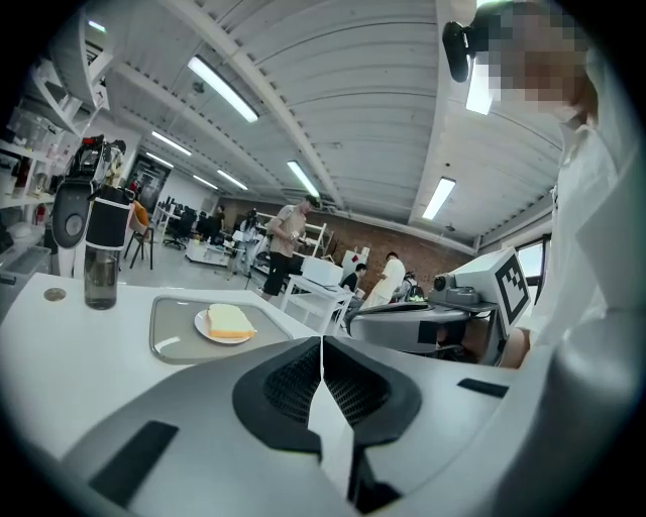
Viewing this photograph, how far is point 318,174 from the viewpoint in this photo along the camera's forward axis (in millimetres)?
2972

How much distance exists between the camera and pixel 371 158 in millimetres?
2249

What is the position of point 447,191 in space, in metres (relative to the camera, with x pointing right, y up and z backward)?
(1.740, 0.936, -1.660)

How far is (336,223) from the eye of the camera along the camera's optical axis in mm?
4409

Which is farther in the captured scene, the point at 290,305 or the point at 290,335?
the point at 290,305

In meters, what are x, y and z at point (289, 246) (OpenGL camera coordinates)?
(-0.445, 0.164, -2.054)

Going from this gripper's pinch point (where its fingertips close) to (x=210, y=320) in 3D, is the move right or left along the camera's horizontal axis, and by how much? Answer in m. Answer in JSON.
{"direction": "left", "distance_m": 0.286}

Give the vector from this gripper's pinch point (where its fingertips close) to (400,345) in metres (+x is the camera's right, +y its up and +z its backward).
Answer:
(0.058, -0.021, -0.001)

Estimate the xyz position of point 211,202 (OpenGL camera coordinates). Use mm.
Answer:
(-4409, 2261, -5137)

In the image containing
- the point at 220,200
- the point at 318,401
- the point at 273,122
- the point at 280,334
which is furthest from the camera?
the point at 220,200

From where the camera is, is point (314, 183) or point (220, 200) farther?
point (220, 200)

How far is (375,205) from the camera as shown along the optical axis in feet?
12.23

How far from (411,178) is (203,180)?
6479 millimetres

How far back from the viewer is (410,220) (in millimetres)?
3303

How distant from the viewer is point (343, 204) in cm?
422.8

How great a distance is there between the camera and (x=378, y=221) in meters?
3.76

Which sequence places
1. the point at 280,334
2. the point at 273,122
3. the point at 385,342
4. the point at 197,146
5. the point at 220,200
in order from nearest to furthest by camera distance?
the point at 385,342 → the point at 280,334 → the point at 273,122 → the point at 197,146 → the point at 220,200

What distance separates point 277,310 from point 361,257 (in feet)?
10.16

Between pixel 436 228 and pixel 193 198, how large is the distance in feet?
26.45

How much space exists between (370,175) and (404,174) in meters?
0.66

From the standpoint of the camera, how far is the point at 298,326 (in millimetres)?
560

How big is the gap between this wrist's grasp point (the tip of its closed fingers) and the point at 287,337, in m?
0.41

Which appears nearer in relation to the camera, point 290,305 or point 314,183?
point 290,305

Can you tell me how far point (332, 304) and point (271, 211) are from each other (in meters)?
4.54

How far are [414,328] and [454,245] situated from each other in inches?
168.98

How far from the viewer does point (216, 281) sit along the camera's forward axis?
255.6 centimetres

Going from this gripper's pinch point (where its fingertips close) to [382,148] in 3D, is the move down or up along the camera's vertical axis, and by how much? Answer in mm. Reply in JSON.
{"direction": "up", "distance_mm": 1747}
